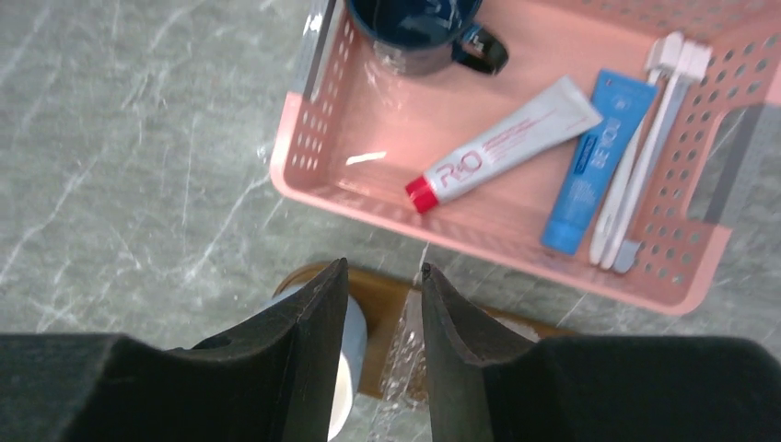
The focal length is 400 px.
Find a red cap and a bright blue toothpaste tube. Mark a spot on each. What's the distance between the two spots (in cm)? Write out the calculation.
Red cap: at (418, 189), depth: about 31.5 cm
Bright blue toothpaste tube: at (622, 98), depth: about 31.3 cm
Gap in the image plane: about 17.6 cm
Depth gap = 31.5 - 31.3 = 0.2 cm
Total distance = sqrt(gap in the image plane^2 + depth gap^2) = sqrt(17.6^2 + 0.2^2) = 17.6 cm
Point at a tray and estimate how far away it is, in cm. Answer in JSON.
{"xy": [372, 123], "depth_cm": 33.6}
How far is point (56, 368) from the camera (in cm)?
3.2
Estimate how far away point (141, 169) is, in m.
0.352
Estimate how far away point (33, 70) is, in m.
0.348
